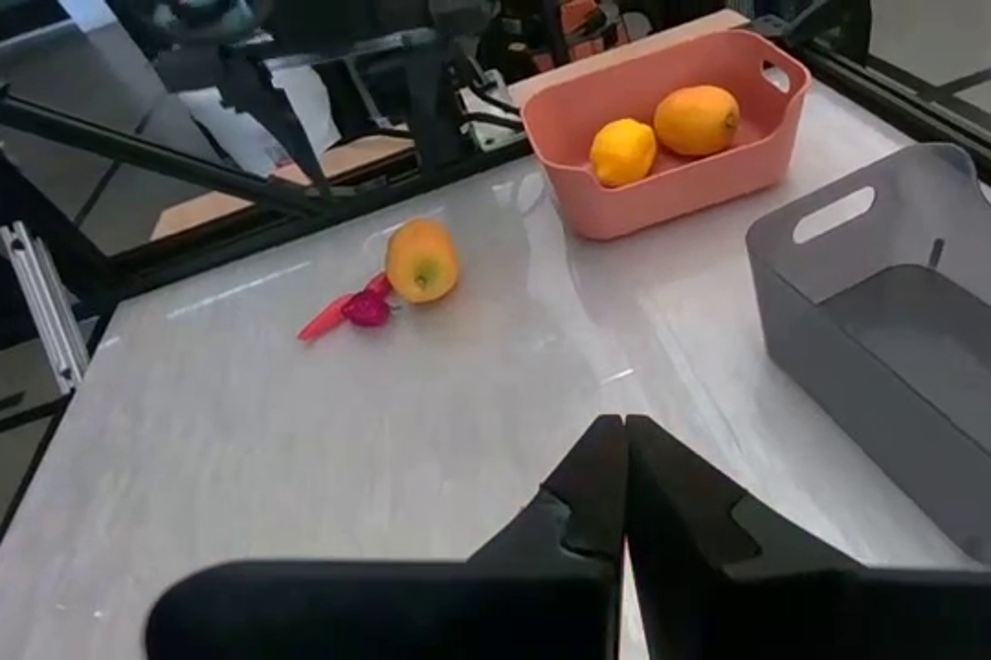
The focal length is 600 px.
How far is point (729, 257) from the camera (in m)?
0.429
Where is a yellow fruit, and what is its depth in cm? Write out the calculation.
Position in the image: (698, 112)
Edge pixels: (654, 121), (738, 121)
Apparent span = 738 − 654 = 84 px
Physical span ≈ 6.9 cm
Depth = focal length × physical span / apparent span = 600 × 6.9 / 84 = 49.3 cm
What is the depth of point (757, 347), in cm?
36.8
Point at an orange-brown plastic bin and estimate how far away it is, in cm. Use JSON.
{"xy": [722, 57], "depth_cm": 51.2}
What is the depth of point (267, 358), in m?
0.474
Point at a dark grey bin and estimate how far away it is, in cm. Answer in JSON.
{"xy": [958, 332], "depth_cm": 33.9}
